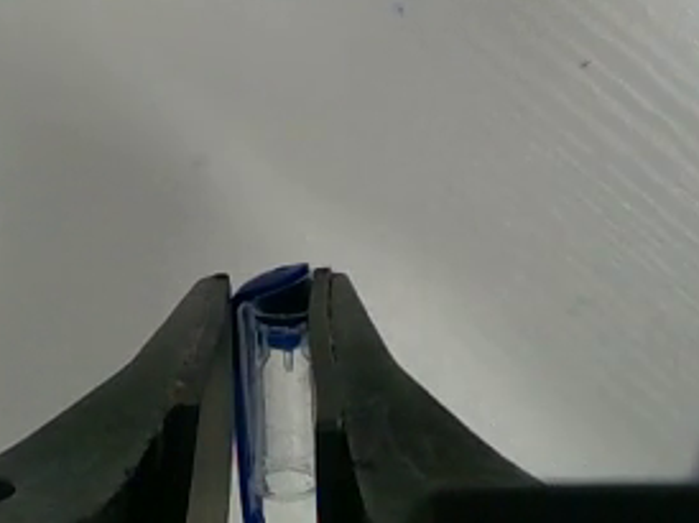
Distance of the surface at (x=516, y=19) from the lens? 19.0 centimeters
Distance of the surface at (x=350, y=414) from the lens? 9.4 centimeters
Distance of the surface at (x=327, y=31) from the lens? 19.4 centimeters
Distance of the surface at (x=672, y=1) from the lens? 18.7 centimeters
Distance of the surface at (x=19, y=141) from the lens? 20.5 centimeters
